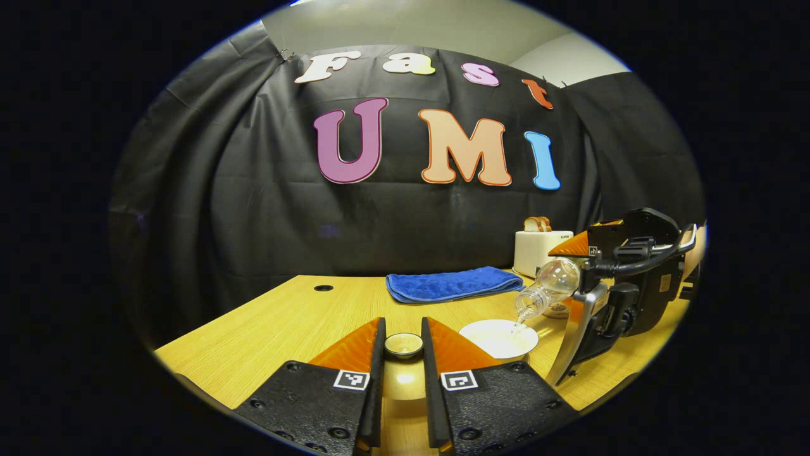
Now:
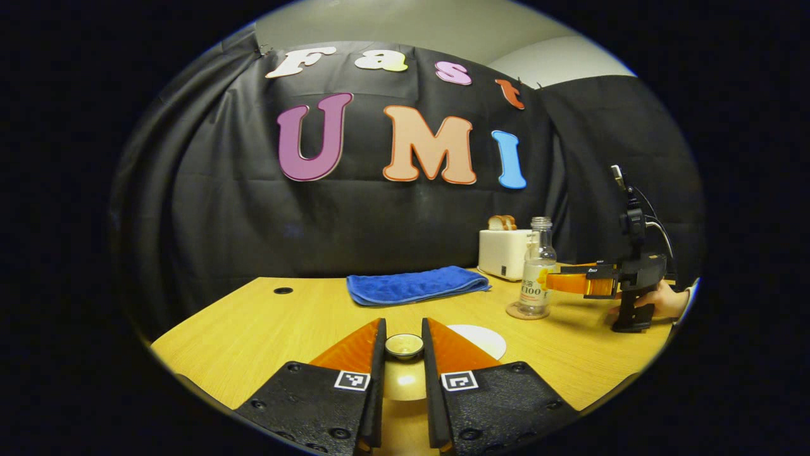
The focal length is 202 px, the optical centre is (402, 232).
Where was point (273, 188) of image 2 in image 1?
[314, 190]
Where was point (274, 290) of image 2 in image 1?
[315, 287]
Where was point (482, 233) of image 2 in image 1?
[518, 234]
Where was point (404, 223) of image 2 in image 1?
[443, 224]
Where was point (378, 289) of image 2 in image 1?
[417, 287]
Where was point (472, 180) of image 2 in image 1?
[507, 181]
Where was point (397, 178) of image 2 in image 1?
[435, 181]
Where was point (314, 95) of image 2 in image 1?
[348, 100]
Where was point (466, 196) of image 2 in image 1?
[502, 198]
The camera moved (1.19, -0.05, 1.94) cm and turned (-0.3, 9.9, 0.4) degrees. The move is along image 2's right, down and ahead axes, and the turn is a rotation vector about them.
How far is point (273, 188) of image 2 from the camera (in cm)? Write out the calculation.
Match in image 1: (314, 190)
Lens distortion: too large to triangulate
Estimated depth ≈ 51.8 cm
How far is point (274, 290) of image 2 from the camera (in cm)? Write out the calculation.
Match in image 1: (315, 287)
Lens distortion: too large to triangulate
Estimated depth ≈ 43.6 cm
